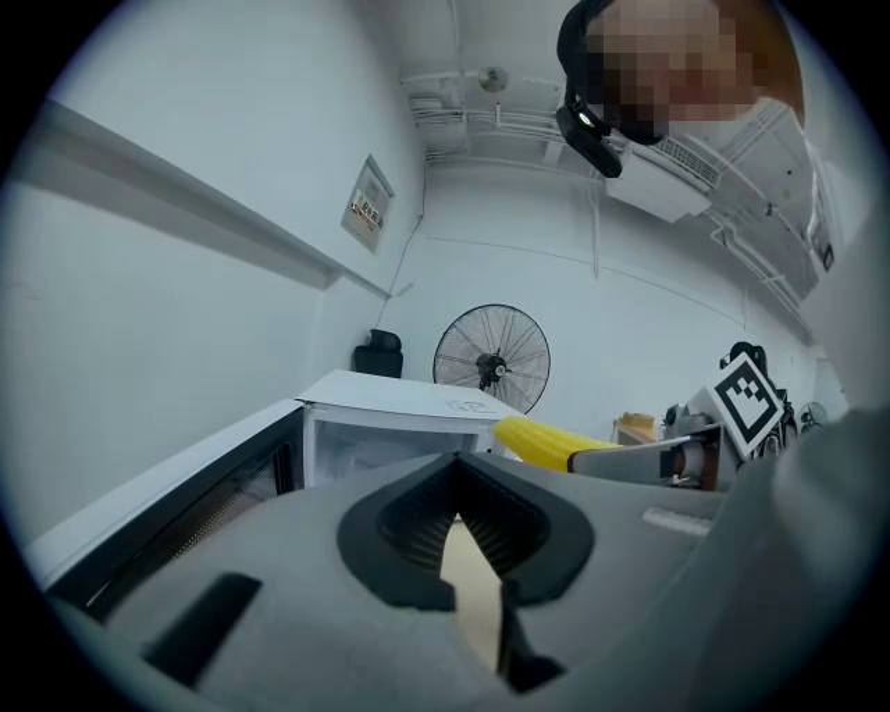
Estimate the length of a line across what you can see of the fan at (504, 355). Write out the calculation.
True size ≈ 68.2 cm
Opposite edges: (444, 334), (548, 370)
Apparent size = √((548 - 444)² + (370 - 334)²) = 110 px
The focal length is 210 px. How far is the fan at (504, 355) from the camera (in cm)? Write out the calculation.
Distance from the camera = focal length × true size / apparent size = 210 × 68.2 / 110 = 130.2 cm
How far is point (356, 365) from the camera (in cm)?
143.3
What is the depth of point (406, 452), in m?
0.552
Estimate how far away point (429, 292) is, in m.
1.808
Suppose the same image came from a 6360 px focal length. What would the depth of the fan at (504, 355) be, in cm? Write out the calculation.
Distance from the camera = focal length × true size / apparent size = 6360 × 68.2 / 110 = 3943.2 cm
